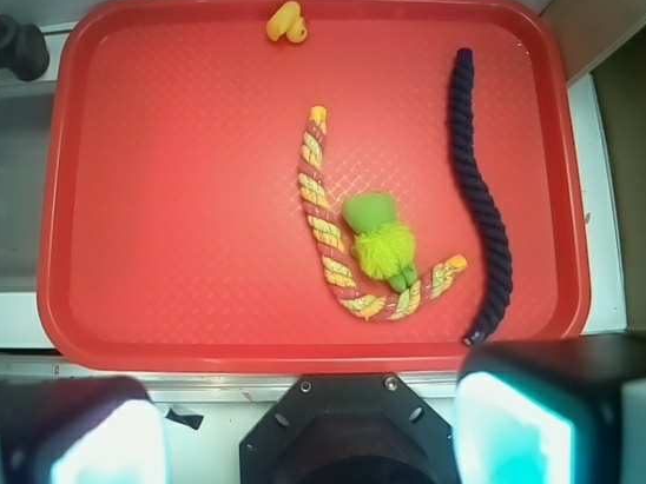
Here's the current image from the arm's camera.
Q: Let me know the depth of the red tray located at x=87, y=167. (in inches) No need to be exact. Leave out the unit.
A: 12
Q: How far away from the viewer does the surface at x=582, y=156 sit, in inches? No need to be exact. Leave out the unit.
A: 12
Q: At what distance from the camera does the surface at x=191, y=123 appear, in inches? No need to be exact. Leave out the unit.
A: 12
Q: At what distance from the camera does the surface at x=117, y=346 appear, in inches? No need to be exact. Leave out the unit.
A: 11
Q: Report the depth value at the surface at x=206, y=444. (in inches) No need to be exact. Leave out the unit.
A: 11
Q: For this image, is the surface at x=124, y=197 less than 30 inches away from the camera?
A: Yep.
